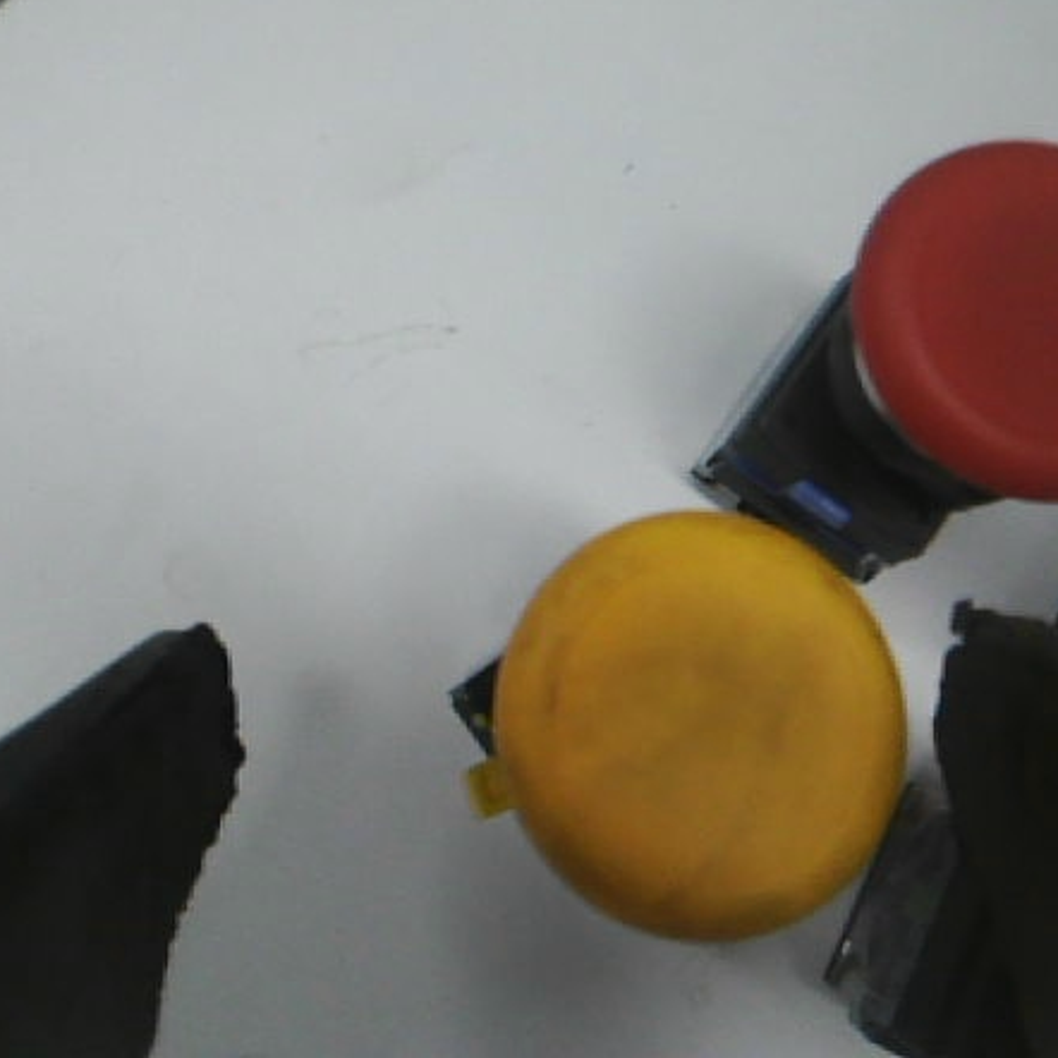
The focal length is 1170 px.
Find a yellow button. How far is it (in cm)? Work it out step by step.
Pixel: (697, 716)
Edge pixels: (700, 513), (700, 937)
Apparent span = 937 - 513 = 424 px
Real span ~ 3.7 cm
Depth = focal length * real span / apparent span = 1170 * 3.7 / 424 = 10.2 cm
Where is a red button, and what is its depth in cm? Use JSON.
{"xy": [1032, 309], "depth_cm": 11.9}
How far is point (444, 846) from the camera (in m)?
0.171
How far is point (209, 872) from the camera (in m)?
0.166
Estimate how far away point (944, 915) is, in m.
0.153
